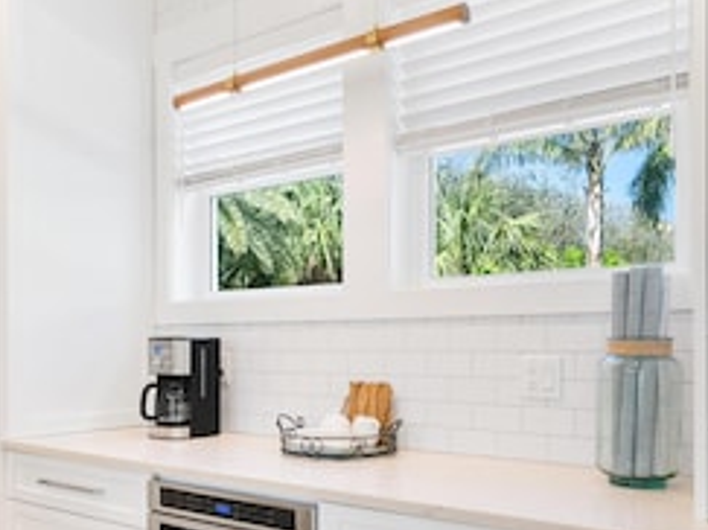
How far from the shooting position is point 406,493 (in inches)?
67.3

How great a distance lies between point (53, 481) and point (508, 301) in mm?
1545

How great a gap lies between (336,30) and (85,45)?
39.7 inches

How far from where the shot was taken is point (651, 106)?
209cm

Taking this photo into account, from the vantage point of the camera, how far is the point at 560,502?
5.31 ft

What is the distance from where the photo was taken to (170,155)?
318cm

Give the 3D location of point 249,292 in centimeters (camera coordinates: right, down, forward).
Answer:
(-40, 11, 301)

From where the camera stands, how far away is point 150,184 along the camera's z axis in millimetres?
3214

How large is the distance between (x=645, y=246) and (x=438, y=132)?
0.72 meters

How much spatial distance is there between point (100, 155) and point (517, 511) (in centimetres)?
219

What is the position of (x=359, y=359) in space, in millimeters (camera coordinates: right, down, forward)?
(18, 321, 2586)

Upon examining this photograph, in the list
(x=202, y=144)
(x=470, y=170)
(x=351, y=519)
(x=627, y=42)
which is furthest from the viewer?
(x=202, y=144)

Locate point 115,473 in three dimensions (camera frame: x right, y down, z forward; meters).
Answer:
(-0.71, 0.62, 2.29)

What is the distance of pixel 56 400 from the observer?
111 inches

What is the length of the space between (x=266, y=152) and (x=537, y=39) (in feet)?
3.63

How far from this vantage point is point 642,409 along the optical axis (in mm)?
1761

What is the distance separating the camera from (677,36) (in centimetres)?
203

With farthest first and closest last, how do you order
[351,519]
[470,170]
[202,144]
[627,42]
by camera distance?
[202,144], [470,170], [627,42], [351,519]

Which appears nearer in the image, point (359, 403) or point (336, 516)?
point (336, 516)

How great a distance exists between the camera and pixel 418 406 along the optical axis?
2413 millimetres

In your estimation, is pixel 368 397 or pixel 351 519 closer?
pixel 351 519

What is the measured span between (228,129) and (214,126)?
0.08 m
